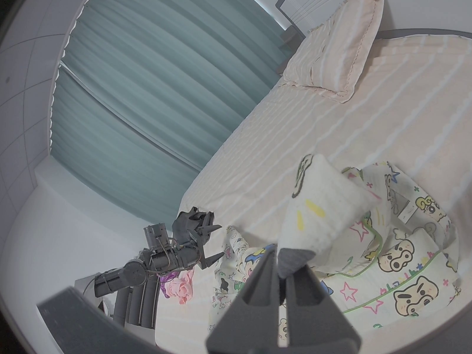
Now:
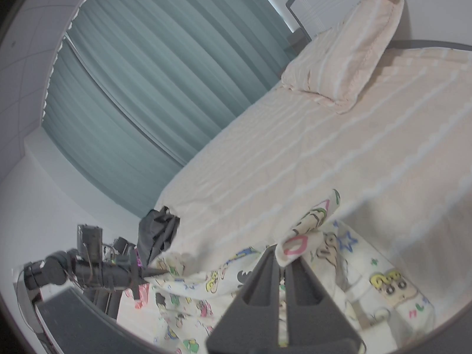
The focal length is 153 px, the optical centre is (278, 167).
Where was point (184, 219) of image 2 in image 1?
[219, 212]
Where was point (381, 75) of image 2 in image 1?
[372, 65]
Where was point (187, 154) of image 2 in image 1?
[201, 158]
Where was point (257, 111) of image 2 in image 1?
[266, 109]
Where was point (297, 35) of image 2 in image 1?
[289, 32]
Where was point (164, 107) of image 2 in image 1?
[173, 118]
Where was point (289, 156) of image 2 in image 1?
[307, 142]
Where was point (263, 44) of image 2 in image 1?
[258, 45]
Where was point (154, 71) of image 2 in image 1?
[158, 85]
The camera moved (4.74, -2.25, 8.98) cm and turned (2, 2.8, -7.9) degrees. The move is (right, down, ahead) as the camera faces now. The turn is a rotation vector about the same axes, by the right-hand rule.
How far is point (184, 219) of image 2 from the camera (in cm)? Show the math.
In image 1: (219, 212)
Lens distortion: too large to triangulate
Estimated depth ≈ 51.5 cm
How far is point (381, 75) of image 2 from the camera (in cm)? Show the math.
In image 1: (372, 65)
Lens distortion: too large to triangulate
Estimated depth ≈ 34.2 cm
